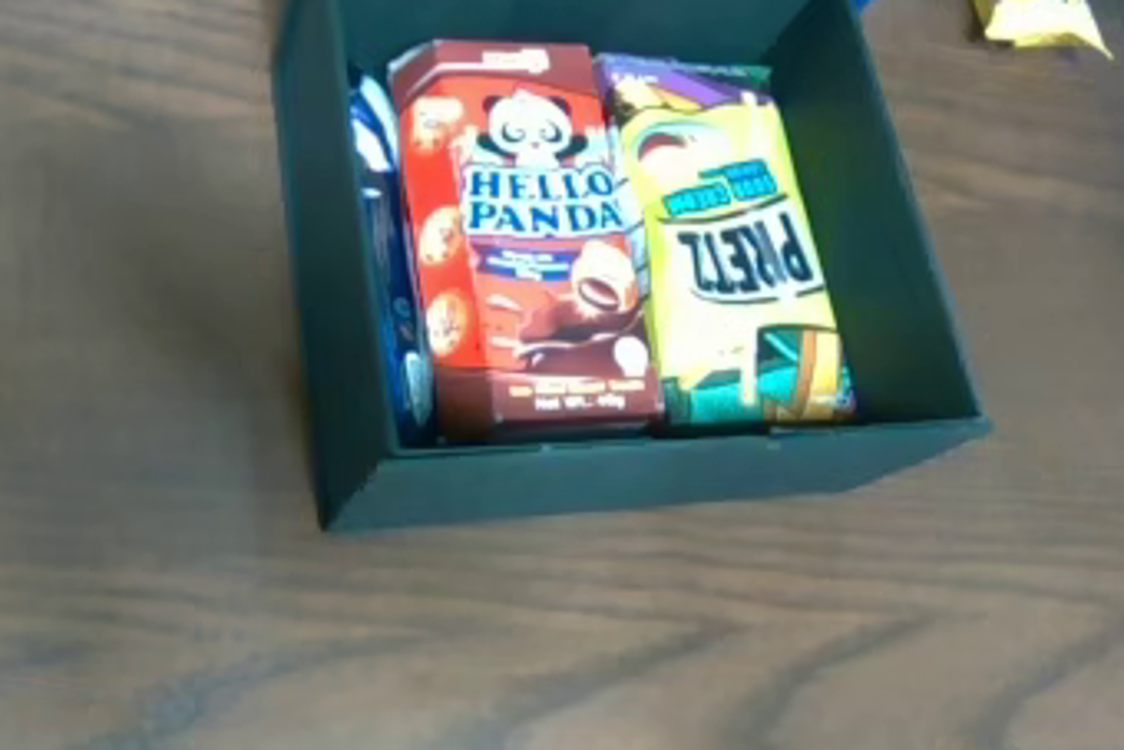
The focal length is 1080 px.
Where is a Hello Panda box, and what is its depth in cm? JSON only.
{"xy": [520, 213], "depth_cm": 35.4}
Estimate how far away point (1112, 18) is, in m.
0.545
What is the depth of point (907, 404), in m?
0.368
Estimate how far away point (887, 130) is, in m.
0.373
